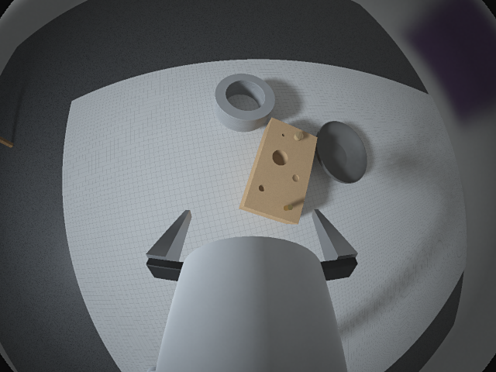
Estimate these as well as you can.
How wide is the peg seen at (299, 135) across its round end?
1.6 cm
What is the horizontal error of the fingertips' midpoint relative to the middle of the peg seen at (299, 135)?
17.9 cm
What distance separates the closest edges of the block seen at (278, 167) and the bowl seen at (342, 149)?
0.8 cm
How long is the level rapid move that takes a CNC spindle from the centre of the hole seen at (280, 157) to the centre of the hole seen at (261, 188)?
6.2 cm
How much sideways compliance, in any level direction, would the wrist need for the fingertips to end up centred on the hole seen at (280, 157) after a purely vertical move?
12.3 cm
